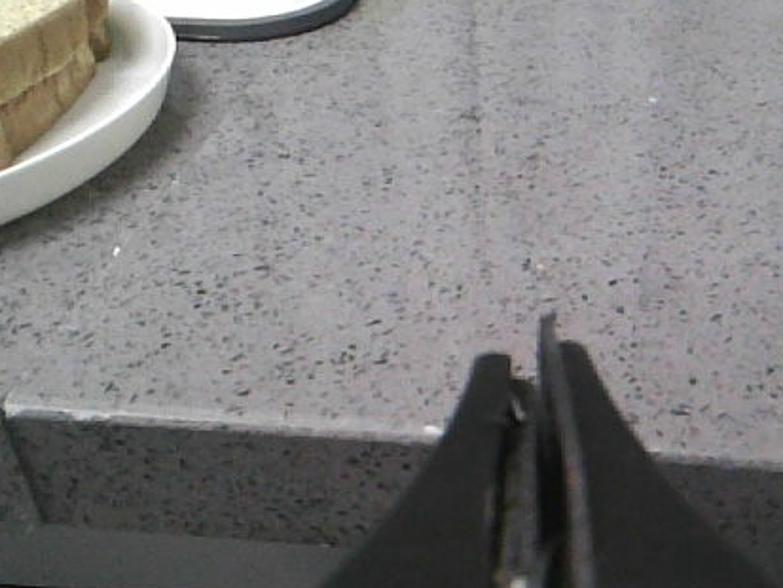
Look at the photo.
> I'm teleoperating. How do I nudge the gripper in its own frame to get to the bread at pixel (10, 16)?
6.4 inches to the left, 0.4 inches up, 7.7 inches forward.
